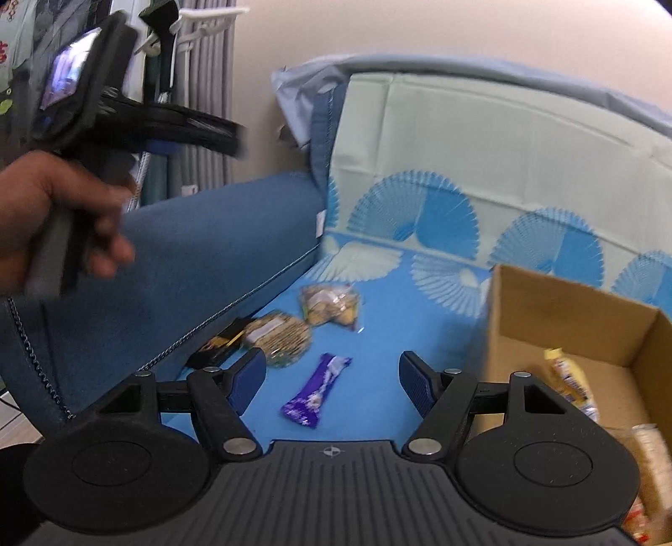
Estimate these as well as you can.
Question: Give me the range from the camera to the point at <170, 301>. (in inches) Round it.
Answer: It's roughly 12 inches from the lens.

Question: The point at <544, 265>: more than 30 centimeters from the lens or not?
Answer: yes

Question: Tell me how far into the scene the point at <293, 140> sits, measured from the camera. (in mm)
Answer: It's 709 millimeters away.

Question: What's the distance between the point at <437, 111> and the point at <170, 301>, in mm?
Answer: approx 578 millimeters

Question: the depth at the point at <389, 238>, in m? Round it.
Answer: Roughly 0.63 meters from the viewpoint.

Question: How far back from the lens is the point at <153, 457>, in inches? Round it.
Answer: Close to 2 inches.

